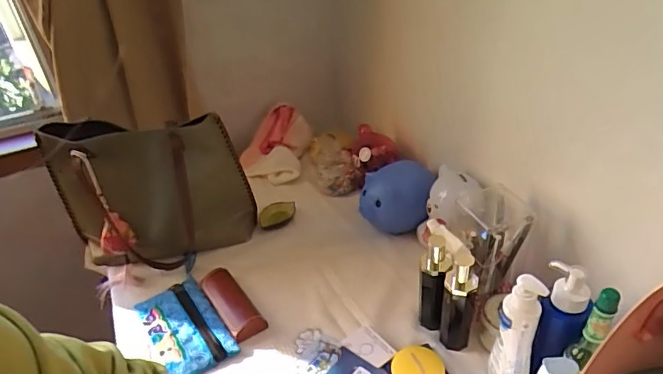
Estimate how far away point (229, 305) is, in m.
0.86
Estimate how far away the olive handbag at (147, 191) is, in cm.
92.8
